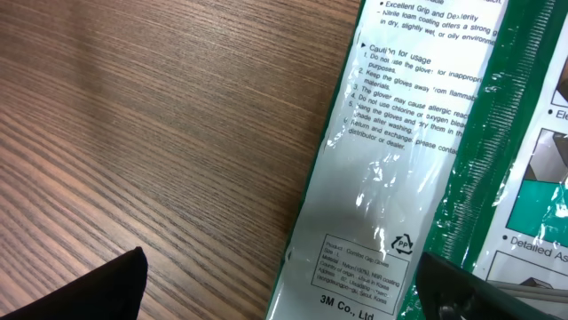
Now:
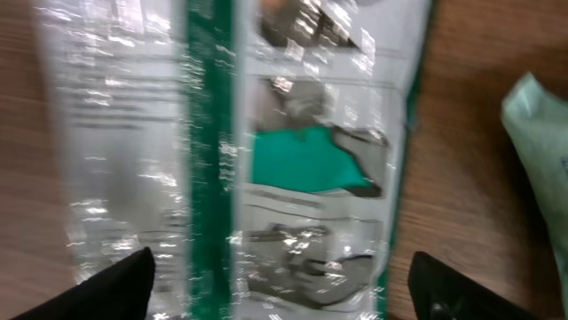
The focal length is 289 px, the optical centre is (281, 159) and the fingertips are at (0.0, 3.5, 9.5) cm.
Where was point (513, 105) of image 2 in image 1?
out of view
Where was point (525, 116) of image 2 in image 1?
out of view
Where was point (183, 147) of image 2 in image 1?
[441, 175]
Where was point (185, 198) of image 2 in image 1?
[422, 227]
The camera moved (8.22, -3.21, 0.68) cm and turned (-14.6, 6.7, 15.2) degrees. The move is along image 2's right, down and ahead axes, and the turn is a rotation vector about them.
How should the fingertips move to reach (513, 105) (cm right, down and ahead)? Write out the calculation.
In image 1: out of view, so can't triangulate
Depth ≈ 8.2 cm
Right of the camera = (x - centre x) * depth / focal length = (513 - 281) * 8.2 / 289 = 6.6 cm
Down from the camera = (y - centre y) * depth / focal length = (105 - 159) * 8.2 / 289 = -1.5 cm
Offset = (right, down, depth) - fingertips = (6.6, -1.5, 8.2) - (0.0, 3.5, 9.5) = (6.6, -5.0, -1.3) cm
Between the fingers? no
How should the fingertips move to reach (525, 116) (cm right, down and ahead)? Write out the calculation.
In image 1: out of view, so can't triangulate
Depth ≈ 8.1 cm
Right of the camera = (x - centre x) * depth / focal length = (525 - 281) * 8.1 / 289 = 6.8 cm
Down from the camera = (y - centre y) * depth / focal length = (116 - 159) * 8.1 / 289 = -1.2 cm
Offset = (right, down, depth) - fingertips = (6.8, -1.2, 8.1) - (0.0, 3.5, 9.5) = (6.8, -4.7, -1.4) cm
Between the fingers? no
